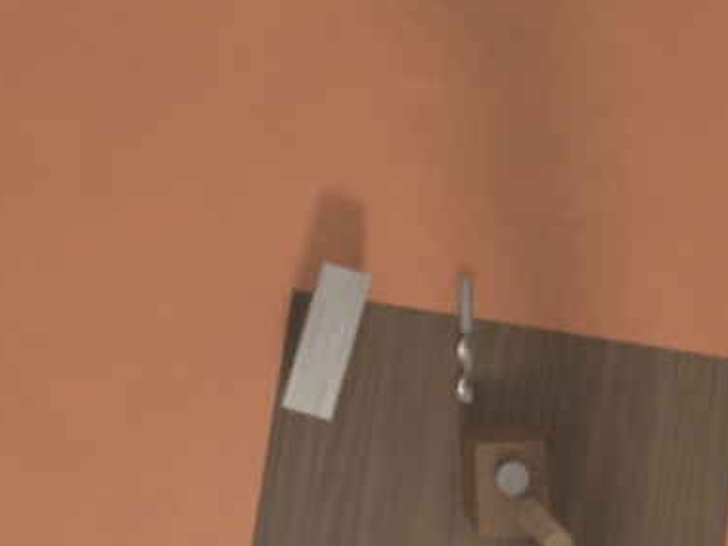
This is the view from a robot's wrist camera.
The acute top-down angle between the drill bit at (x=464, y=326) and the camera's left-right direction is 89°.
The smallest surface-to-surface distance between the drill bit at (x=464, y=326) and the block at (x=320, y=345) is 6.6 cm.
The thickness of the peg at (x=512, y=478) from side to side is 2.0 cm.
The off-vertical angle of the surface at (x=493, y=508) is 90°.
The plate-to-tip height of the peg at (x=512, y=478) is 0.9 cm.
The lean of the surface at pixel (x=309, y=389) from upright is 90°.
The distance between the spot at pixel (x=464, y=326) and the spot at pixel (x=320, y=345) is 11.4 cm.
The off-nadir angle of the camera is 5°.
